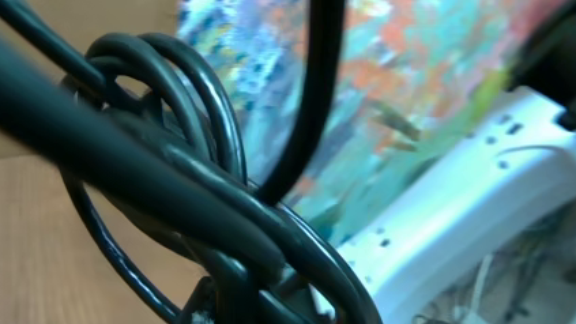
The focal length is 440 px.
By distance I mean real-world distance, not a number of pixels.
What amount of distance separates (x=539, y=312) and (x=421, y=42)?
1.289 metres

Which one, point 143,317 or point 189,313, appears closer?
point 189,313

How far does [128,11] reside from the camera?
0.667m

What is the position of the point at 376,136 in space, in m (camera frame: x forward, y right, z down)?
(1.157, 0.221, -0.065)

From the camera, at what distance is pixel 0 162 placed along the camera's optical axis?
67.1 cm

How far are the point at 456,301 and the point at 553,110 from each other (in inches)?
60.60

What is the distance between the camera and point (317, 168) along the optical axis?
1108 mm

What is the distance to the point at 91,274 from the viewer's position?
0.522 metres

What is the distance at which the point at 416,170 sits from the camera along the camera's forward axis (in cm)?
133.3

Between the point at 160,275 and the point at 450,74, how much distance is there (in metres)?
0.924

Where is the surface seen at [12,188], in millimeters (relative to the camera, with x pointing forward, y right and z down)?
(626, -416, 41)

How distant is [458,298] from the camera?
163.9 centimetres

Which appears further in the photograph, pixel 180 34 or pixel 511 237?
pixel 180 34

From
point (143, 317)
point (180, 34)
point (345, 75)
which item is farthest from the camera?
point (345, 75)

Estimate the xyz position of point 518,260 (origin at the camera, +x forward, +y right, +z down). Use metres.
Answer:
(1.437, 0.694, 0.299)

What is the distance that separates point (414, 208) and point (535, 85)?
10.3cm

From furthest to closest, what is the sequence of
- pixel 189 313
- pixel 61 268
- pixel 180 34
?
1. pixel 180 34
2. pixel 61 268
3. pixel 189 313

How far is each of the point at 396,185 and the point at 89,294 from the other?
0.992 meters

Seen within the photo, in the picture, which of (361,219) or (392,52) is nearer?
(392,52)

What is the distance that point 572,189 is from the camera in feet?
0.850

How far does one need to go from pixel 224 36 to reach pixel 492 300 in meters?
1.269

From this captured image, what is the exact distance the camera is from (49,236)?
560 millimetres

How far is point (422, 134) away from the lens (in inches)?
49.43
